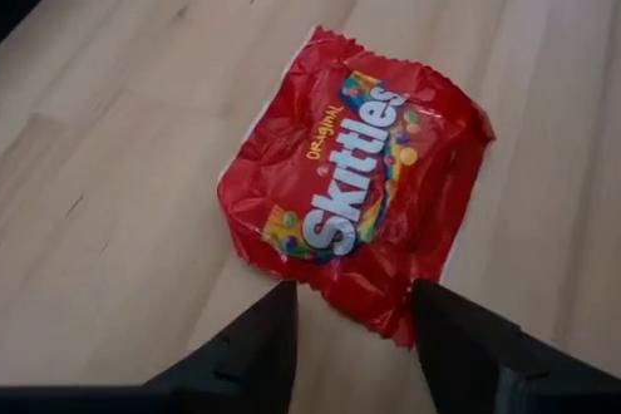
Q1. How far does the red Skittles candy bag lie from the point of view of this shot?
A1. approx. 4.2 inches

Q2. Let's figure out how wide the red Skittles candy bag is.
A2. approx. 2.7 inches

